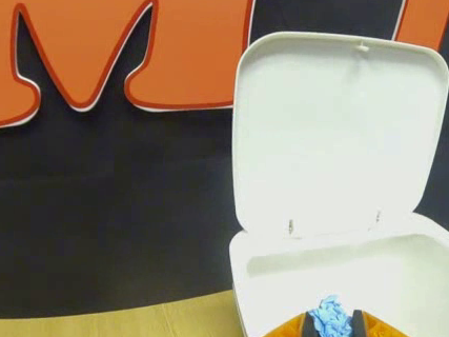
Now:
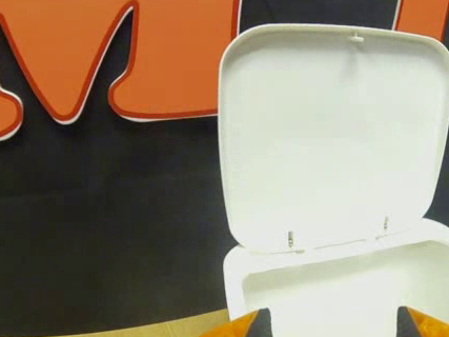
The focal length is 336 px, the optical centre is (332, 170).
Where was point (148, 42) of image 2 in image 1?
[165, 37]
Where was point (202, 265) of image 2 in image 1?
[208, 249]
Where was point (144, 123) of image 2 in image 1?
[158, 113]
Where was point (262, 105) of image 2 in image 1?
[274, 105]
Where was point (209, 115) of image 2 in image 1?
[220, 108]
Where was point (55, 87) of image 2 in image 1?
[73, 77]
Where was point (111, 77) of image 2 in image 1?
[128, 68]
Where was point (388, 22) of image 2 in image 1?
[391, 27]
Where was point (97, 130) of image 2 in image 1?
[112, 118]
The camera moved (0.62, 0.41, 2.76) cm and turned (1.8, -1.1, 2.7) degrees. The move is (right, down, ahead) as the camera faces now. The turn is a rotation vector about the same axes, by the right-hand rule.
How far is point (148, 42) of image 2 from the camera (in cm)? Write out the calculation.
Same point in image 1: (165, 37)
Lens distortion: too large to triangulate
Depth by eye: about 25.8 cm
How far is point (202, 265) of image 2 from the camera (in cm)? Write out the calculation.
Same point in image 1: (208, 249)
Lens distortion: too large to triangulate
Depth by eye: about 41.8 cm
